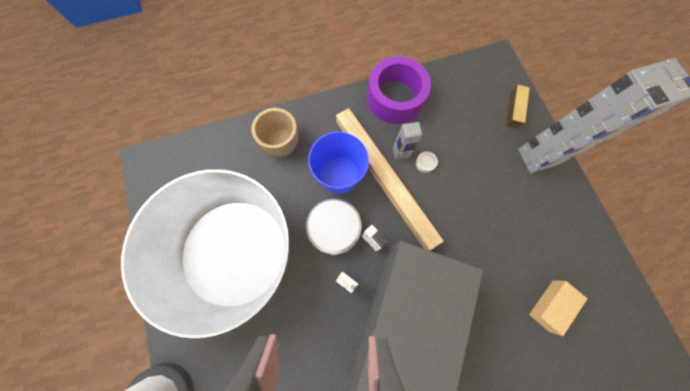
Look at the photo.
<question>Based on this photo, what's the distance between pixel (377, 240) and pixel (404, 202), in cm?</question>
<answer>9.2 centimeters</answer>
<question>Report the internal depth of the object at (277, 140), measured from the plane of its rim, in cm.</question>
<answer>5.1 centimeters</answer>
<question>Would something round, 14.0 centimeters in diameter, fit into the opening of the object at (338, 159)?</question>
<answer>No</answer>
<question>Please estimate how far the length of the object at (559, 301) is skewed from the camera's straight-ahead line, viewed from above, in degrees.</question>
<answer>41°</answer>
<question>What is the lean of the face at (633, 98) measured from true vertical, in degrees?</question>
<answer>0°</answer>
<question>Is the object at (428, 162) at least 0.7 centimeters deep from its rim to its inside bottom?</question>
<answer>Yes</answer>
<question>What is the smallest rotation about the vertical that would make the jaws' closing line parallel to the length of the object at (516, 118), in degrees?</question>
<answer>75°</answer>
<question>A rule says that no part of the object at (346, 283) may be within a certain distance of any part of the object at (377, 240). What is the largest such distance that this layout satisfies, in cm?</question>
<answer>5.7 centimeters</answer>
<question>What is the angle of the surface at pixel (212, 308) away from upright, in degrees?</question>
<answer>18°</answer>
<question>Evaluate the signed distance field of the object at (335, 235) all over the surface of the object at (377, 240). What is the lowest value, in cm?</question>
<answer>0.5 centimeters</answer>
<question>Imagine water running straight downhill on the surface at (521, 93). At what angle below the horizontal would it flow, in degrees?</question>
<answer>0°</answer>
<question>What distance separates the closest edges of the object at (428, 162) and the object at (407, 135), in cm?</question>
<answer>1.3 centimeters</answer>
